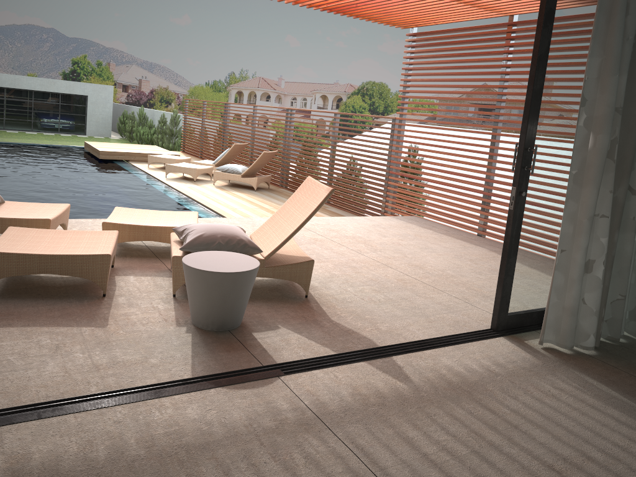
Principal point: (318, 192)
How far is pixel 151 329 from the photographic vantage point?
3.23m

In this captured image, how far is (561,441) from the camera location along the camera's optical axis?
245cm

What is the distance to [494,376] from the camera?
303 cm

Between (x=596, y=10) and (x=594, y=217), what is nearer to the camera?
(x=596, y=10)

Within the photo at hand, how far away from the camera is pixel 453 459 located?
223cm

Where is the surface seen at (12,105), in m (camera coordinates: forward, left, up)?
(27.47, 15.31, 4.33)

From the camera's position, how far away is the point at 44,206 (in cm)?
495

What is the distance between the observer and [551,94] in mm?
3617

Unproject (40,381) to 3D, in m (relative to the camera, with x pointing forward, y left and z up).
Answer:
(2.53, 1.28, -0.87)

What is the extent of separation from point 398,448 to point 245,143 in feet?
36.2

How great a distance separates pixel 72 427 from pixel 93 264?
5.18 feet

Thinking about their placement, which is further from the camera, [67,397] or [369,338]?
[369,338]

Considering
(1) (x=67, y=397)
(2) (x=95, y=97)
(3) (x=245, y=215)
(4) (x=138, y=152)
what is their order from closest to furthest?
(1) (x=67, y=397) → (3) (x=245, y=215) → (4) (x=138, y=152) → (2) (x=95, y=97)

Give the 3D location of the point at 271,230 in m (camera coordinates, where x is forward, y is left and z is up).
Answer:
(4.35, 0.37, -0.30)

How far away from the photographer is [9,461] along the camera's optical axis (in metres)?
1.94

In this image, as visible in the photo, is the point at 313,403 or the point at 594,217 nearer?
the point at 313,403

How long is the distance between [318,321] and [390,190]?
5.38 m

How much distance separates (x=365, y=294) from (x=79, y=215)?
475 centimetres

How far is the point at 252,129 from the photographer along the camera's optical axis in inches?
526

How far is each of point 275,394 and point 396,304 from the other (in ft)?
5.69

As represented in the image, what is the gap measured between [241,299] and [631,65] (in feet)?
9.29

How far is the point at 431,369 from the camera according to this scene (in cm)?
303

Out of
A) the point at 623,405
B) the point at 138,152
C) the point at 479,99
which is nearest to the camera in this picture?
the point at 623,405
